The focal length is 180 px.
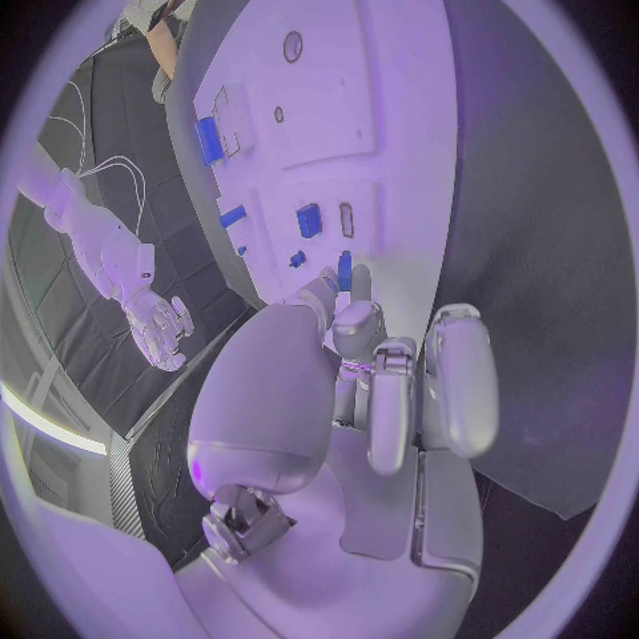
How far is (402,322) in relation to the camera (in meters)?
0.160

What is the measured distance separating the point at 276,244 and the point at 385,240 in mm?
171

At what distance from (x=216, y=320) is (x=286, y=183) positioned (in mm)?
1385

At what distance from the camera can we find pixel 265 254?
10.43 inches

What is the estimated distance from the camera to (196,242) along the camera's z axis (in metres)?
0.948

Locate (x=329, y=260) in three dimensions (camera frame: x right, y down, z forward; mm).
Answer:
(7, -54, 189)

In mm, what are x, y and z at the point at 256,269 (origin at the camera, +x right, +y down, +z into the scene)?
(-139, -89, 356)

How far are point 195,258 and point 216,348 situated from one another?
0.523 metres

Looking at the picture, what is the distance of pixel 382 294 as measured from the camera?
0.530ft

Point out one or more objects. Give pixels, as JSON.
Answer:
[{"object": "small blue peg", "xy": [345, 270]}]

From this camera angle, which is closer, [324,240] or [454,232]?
[454,232]

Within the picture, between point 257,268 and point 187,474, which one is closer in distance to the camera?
point 257,268

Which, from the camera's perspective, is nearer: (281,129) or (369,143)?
(369,143)

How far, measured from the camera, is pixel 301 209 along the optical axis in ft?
0.475

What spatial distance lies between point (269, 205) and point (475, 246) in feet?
0.725

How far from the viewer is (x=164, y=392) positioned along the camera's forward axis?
3.213ft

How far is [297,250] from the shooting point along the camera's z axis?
0.221 m

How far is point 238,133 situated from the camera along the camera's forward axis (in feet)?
0.483
